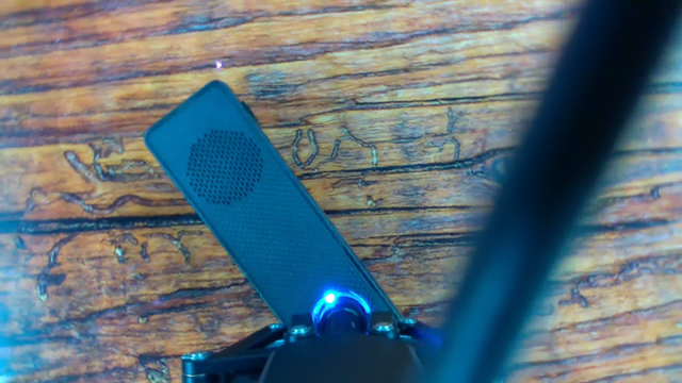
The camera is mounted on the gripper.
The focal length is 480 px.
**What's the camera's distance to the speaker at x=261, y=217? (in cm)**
28.4 cm.

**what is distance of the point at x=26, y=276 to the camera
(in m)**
The depth is 0.357 m.

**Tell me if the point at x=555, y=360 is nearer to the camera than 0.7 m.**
yep

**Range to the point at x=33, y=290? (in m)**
About 0.358 m from the camera.

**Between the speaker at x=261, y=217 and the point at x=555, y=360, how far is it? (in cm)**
About 22.7 cm, straight-line.

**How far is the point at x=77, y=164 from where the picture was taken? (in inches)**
13.8 in.

